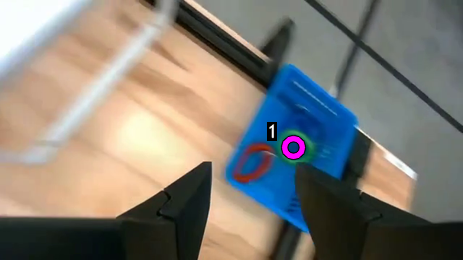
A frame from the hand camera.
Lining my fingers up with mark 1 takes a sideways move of 6.8 cm to the right.
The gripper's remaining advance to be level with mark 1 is 18.3 cm.
